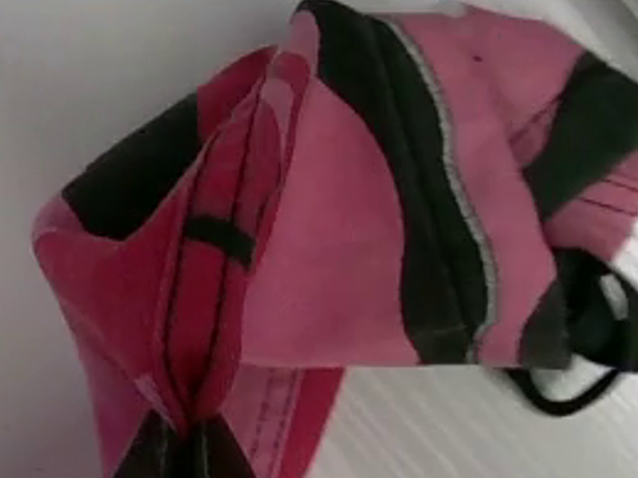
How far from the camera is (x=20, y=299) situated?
0.825 feet

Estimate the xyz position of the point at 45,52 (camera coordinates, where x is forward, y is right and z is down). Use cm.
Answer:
(24.7, -7.1, -4.8)

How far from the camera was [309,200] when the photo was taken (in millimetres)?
198

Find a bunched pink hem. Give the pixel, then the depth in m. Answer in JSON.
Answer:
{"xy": [370, 198], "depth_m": 0.206}

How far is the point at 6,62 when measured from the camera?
0.809 feet

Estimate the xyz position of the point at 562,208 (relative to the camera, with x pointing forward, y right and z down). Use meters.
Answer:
(0.230, 0.055, -0.007)

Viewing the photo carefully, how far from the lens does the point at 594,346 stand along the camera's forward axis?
0.243m

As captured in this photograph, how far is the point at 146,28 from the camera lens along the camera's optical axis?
0.247m

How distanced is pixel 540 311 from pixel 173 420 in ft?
0.347

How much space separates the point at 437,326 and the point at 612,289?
0.058 meters

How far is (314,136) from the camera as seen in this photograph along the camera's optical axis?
0.200m

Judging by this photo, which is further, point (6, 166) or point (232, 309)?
point (6, 166)

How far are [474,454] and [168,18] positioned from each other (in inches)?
5.44

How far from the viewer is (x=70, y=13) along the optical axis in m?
0.246

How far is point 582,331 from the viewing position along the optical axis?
0.785ft

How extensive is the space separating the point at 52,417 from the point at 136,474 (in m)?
0.152

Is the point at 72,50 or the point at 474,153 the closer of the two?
the point at 474,153

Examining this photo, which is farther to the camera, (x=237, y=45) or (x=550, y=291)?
(x=237, y=45)
